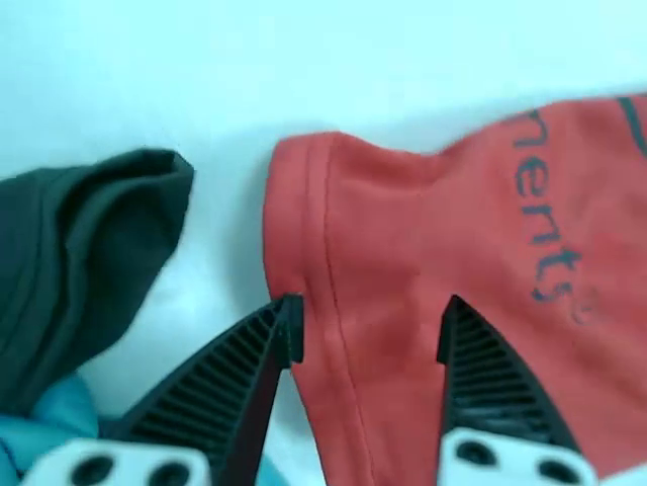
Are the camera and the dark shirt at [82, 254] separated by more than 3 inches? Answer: yes
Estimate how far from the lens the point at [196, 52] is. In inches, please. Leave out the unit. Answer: 6
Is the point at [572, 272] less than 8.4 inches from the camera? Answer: yes
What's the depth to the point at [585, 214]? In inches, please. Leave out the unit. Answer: 6
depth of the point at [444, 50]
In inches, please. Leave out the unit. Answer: 6
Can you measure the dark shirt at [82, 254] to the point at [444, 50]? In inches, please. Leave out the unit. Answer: 5
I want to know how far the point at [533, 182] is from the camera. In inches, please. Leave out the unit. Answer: 6
